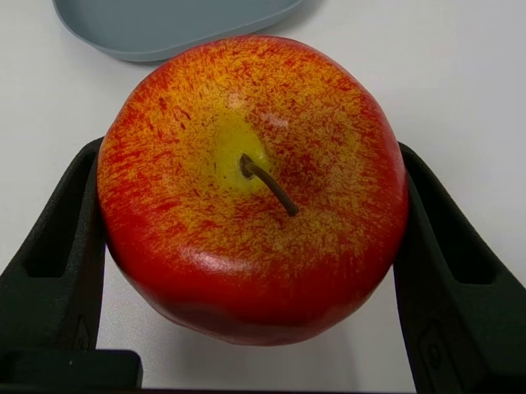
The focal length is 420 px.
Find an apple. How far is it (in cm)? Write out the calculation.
Position in the image: (252, 187)
Endpoints: (142, 296), (362, 87)
Apparent size = √((362 − 142)² + (296 − 87)²) = 303 px
Real size ≈ 7.1 cm
Distance = focal length × real size ÷ apparent size = 420 × 7.1 ÷ 303 = 9.8 cm
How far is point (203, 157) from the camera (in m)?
0.092
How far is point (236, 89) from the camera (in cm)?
9.8
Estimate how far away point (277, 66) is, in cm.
10.0
